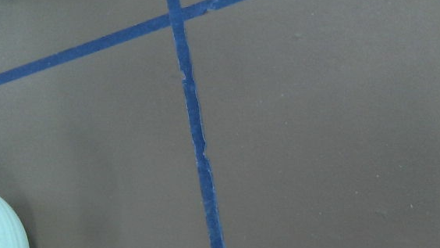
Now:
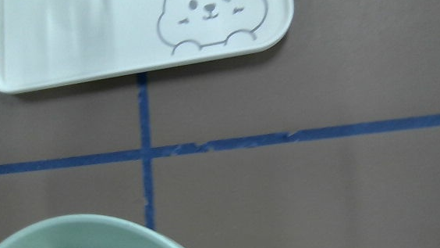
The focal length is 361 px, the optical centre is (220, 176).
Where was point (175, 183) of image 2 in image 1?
[218, 45]
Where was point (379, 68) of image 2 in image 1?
out of view
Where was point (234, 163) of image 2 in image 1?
[292, 2]
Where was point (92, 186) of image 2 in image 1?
[114, 72]
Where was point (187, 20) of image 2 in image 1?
out of view
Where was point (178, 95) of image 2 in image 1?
out of view
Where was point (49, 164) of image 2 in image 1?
[60, 58]
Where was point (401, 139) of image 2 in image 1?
out of view
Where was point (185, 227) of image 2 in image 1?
[237, 97]
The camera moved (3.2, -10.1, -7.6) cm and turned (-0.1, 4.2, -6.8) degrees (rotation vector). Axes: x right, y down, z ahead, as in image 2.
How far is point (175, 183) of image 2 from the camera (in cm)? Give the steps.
Match in image 1: (218, 45)
Lens distortion: small
With the camera's turn undone = (218, 45) rotated by (0.1, -4.2, 6.8) degrees = (207, 43)
Disparity in y = 43 - 183 = -140 px
Pixels from centre = 43 - 176 = -133 px
Depth = (focal length * move down - pixels from centre * move ahead) / disparity = (361 * (-10.1) - (-133) * (-7.6)) / (-140) = (-3646.1 - 1010.8) / (-140) = -4656.9 / (-140) = 33.3 cm
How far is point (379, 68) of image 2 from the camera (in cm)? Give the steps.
Match in image 1: out of view, so can't triangulate
Estimated depth: about 30.5 cm
